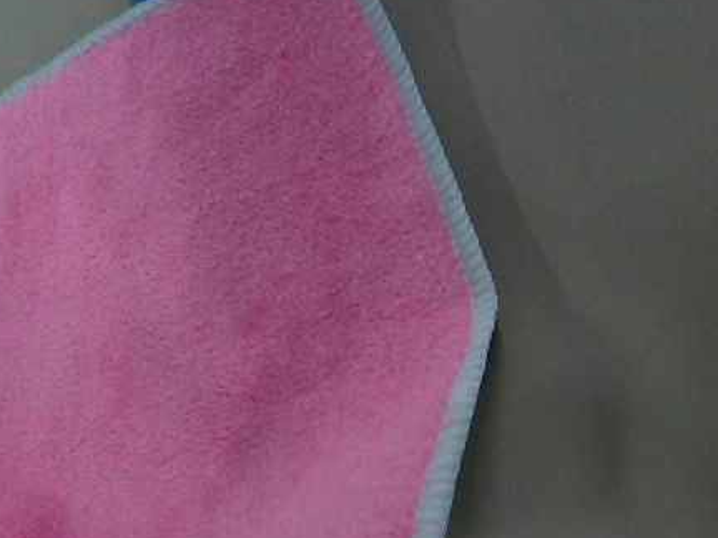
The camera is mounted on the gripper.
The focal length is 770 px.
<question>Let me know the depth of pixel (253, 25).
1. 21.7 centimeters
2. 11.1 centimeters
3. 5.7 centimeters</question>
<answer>1</answer>
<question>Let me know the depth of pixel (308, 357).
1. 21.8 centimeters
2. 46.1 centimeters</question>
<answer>1</answer>
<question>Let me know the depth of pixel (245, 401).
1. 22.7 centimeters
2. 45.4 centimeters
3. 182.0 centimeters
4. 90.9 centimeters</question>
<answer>1</answer>
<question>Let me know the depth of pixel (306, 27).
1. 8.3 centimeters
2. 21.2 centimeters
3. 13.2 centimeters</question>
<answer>2</answer>
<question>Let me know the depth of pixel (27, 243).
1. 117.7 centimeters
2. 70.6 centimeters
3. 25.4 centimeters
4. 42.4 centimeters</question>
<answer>3</answer>
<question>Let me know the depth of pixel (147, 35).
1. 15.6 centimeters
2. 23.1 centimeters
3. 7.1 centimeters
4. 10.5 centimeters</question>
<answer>2</answer>
